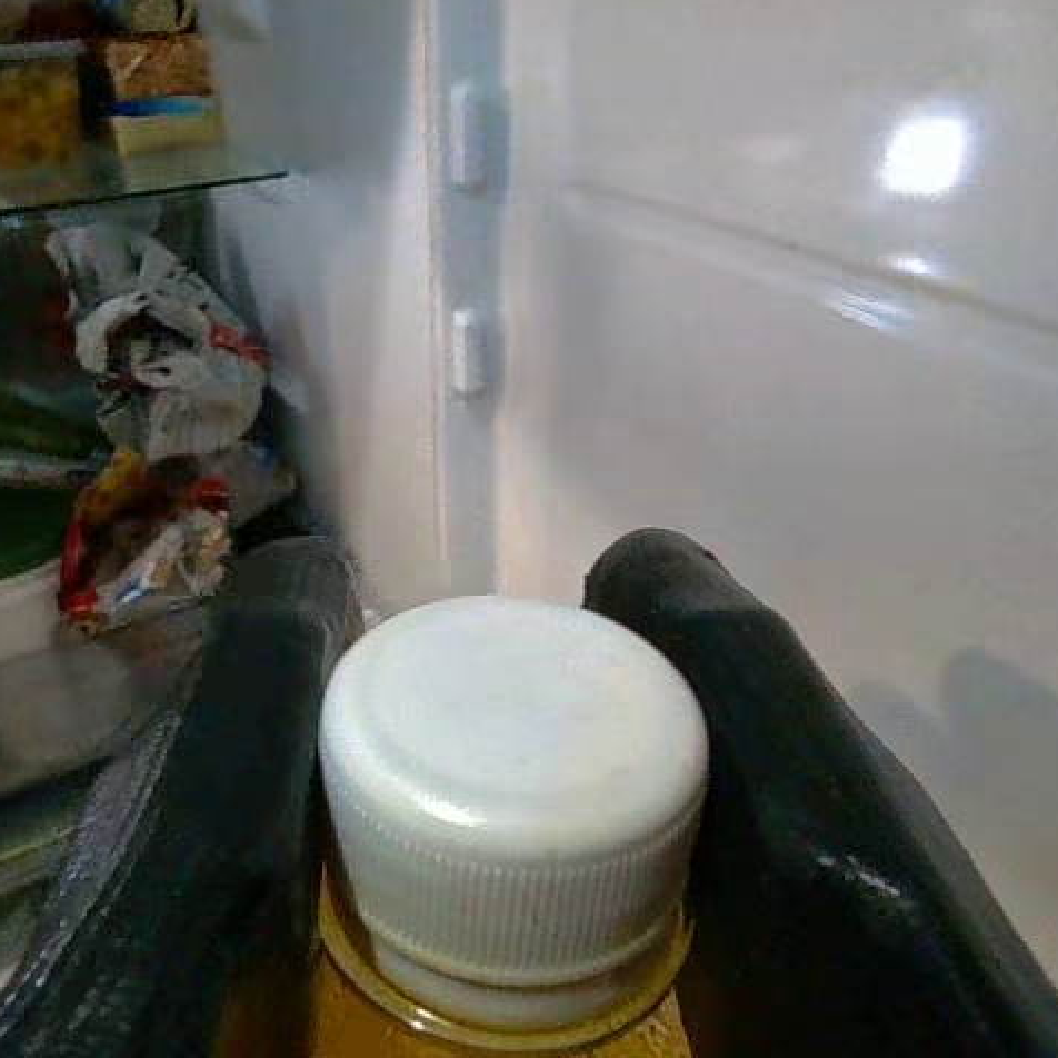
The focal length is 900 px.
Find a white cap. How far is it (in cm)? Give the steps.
Location: (516, 747)
Edge pixels: (325, 787), (693, 839)
Size in pixels = √((693 - 325)² + (839 - 787)²) = 372 px
True size ≈ 2.5 cm
Distance = focal length · true size / size in pixels = 900 · 2.5 / 372 = 6.0 cm
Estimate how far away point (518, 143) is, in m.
0.293
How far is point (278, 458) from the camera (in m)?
0.610
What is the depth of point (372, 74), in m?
0.382
